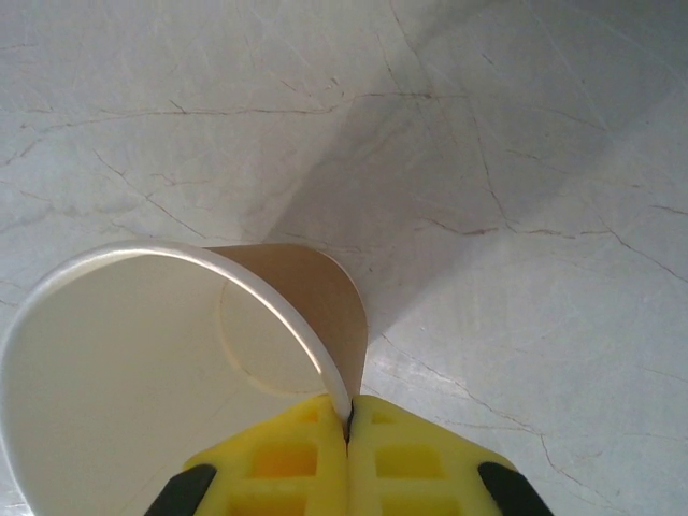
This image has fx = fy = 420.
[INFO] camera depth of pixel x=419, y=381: 177 mm
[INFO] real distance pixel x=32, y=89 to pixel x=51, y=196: 45 mm
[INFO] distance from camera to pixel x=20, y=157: 186 mm
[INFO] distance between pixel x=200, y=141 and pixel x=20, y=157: 87 mm
